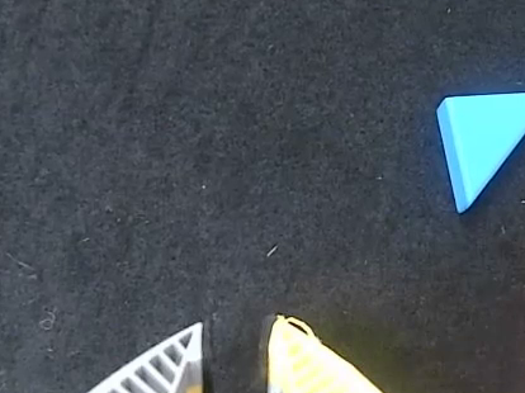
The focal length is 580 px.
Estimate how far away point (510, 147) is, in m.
0.162
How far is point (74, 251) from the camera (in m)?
0.160
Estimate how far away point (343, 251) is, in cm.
16.2
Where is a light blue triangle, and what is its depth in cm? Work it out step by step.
Location: (487, 138)
Opposite edges: (440, 102), (509, 155)
Span in pixels = sqrt((509 - 440)**2 + (155 - 102)**2) = 87 px
Physical span ~ 2.5 cm
Distance = focal length * physical span / span in pixels = 580 * 2.5 / 87 = 16.7 cm
